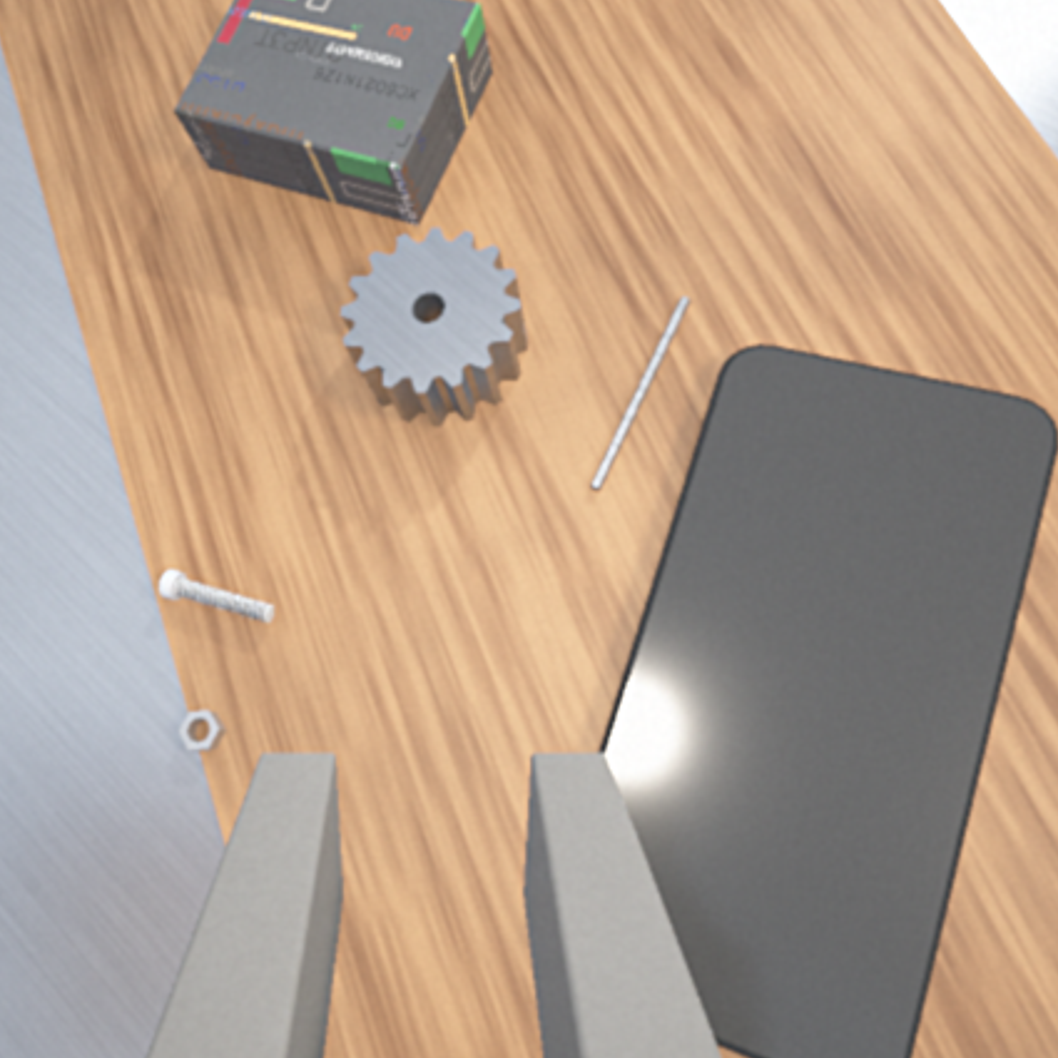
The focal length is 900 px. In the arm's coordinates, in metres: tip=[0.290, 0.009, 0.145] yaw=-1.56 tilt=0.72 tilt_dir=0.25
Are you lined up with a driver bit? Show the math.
Driver bit: at (641, 394)
Spot straight below the gripper: (536, 825)
Offset right in the picture ≈ 0.030 m
Offset up in the picture ≈ 0.109 m
Picture right, in the arm's axes = (cos(yaw), sin(yaw)) = (cos(-1.56), sin(-1.56)) = (0.011, -1.000)
Picture up, in the arm's axes = (-sin(yaw), cos(yaw)) = (1.000, 0.011)
Move = offset right · picture right + offset up · picture up = 0.030 · (0.011, -1.000) + 0.109 · (1.000, 0.011) = (0.109, -0.029) m
New position = tip + move = (0.290, 0.009) + (0.109, -0.029) = (0.399, -0.020) m
Distance to move = √(0.109² + (-0.029)²) = 0.113 m
Lined up (within 0.02 m)? 0.113 ≥ 0.02, so no
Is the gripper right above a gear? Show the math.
Gear: at (444, 347)
Spot straight below the gripper: (536, 825)
Offset right in the picture ≈ -0.018 m
Offset up in the picture ≈ 0.117 m
Picture right, in the arm's axes = (cos(yaw), sin(yaw)) = (cos(-1.56), sin(-1.56)) = (0.011, -1.000)
Picture up, in the arm's axes = (-sin(yaw), cos(yaw)) = (1.000, 0.011)
Move = offset right · picture right + offset up · picture up = -0.018 · (0.011, -1.000) + 0.117 · (1.000, 0.011) = (0.117, 0.019) m
New position = tip + move = (0.290, 0.009) + (0.117, 0.019) = (0.407, 0.028) m
Distance to move = √(0.117² + 0.019²) = 0.119 m
Lined up (within 0.02 m)? 0.119 ≥ 0.02, so no
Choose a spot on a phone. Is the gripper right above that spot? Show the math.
Phone: at (825, 695)
Spot straight below the gripper: (536, 825)
Offset right in the picture ≈ 0.066 m
Offset up in the picture ≈ 0.028 m
Picture right, in the arm's axes = (cos(yaw), sin(yaw)) = (cos(-1.56), sin(-1.56)) = (0.011, -1.000)
Picture up, in the arm's axes = (-sin(yaw), cos(yaw)) = (1.000, 0.011)
Move = offset right · picture right + offset up · picture up = 0.066 · (0.011, -1.000) + 0.028 · (1.000, 0.011) = (0.029, -0.066) m
New position = tip + move = (0.290, 0.009) + (0.029, -0.066) = (0.319, -0.057) m
Distance to move = √(0.029² + (-0.066)²) = 0.072 m
Lined up (within 0.02 m)? 0.072 ≥ 0.02, so no
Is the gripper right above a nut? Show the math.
Nut: at (192, 725)
Spot straight below the gripper: (536, 825)
Offset right in the picture ≈ -0.089 m
Offset up in the picture ≈ 0.025 m
Picture right, in the arm's axes = (cos(yaw), sin(yaw)) = (cos(-1.56), sin(-1.56)) = (0.011, -1.000)
Picture up, in the arm's axes = (-sin(yaw), cos(yaw)) = (1.000, 0.011)
Move = offset right · picture right + offset up · picture up = -0.089 · (0.011, -1.000) + 0.025 · (1.000, 0.011) = (0.024, 0.089) m
New position = tip + move = (0.290, 0.009) + (0.024, 0.089) = (0.314, 0.098) m
Distance to move = √(0.024² + 0.089²) = 0.092 m
Lined up (within 0.02 m)? 0.092 ≥ 0.02, so no
